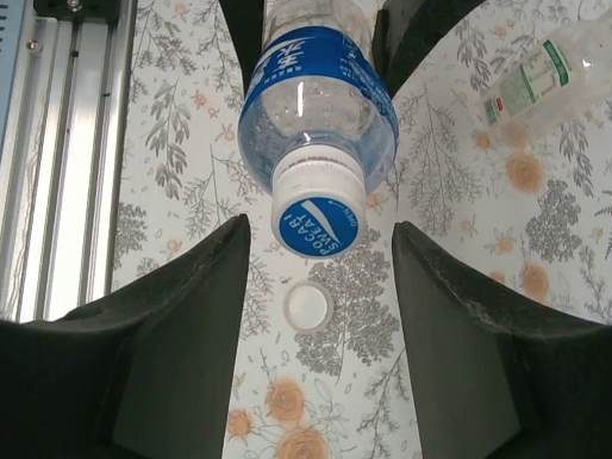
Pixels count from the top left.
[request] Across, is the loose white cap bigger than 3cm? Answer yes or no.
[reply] yes
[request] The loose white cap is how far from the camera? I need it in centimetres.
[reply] 38.9
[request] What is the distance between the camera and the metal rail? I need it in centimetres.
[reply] 39.4
